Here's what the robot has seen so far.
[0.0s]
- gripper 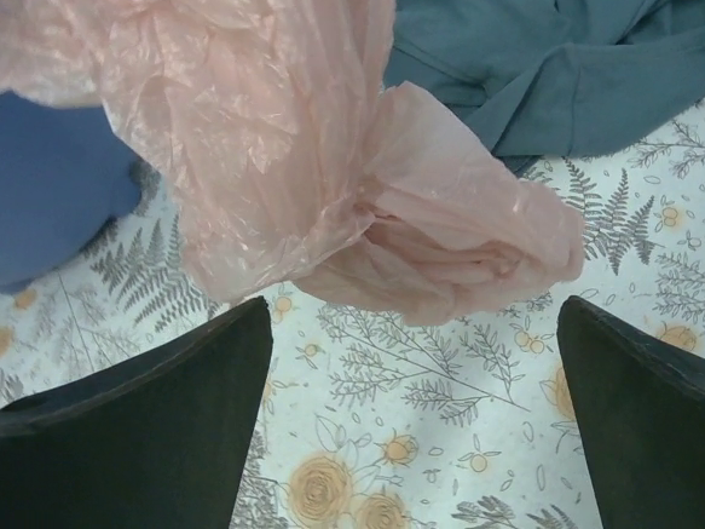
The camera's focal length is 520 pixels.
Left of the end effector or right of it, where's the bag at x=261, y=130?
left
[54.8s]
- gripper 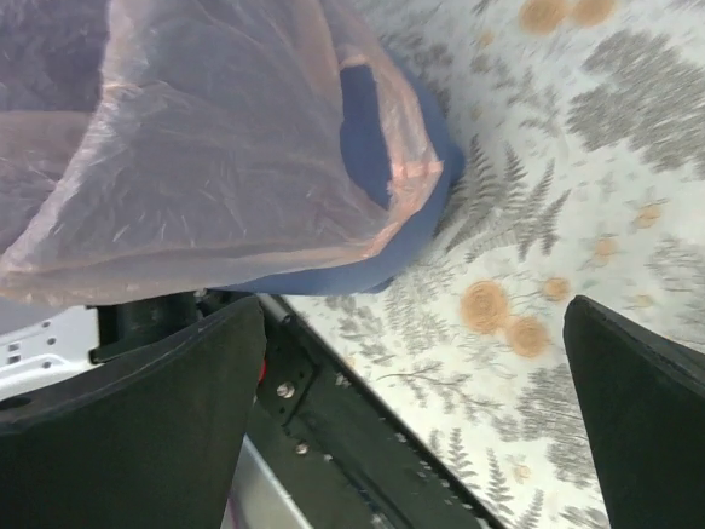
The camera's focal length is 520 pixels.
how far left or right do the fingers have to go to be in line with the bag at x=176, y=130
3.8 inches left
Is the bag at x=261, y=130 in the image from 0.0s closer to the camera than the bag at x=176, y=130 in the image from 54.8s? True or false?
true
